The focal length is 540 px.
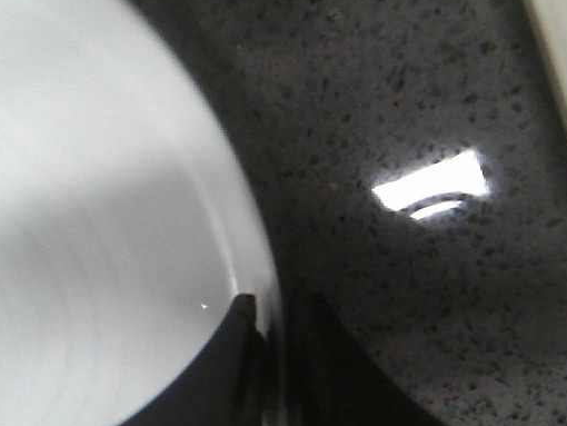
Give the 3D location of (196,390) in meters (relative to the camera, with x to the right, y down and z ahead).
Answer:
(-0.013, 0.026, 0.079)

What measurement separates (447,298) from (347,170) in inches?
1.48

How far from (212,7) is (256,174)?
0.121 ft

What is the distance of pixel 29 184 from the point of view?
0.427 feet

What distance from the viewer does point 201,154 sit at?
12.8cm

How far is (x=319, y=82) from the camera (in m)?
0.118

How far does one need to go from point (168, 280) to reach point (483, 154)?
3.11 inches

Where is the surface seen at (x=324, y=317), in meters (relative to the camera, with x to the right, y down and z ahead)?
(0.008, 0.021, 0.107)

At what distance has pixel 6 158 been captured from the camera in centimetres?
12.9

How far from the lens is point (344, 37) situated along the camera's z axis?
0.382ft

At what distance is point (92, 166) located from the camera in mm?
129

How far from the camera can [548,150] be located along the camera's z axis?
0.389 ft

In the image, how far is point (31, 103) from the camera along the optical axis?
0.414ft

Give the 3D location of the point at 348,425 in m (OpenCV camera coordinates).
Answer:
(0.008, 0.027, 0.070)

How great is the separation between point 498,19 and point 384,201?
45 millimetres

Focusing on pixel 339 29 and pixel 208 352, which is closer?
pixel 208 352

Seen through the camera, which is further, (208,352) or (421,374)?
(421,374)

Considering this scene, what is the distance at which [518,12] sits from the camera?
114mm

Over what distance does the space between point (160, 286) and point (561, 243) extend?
0.093 metres

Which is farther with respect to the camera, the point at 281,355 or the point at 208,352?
the point at 281,355

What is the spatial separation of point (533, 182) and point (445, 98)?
0.027 meters
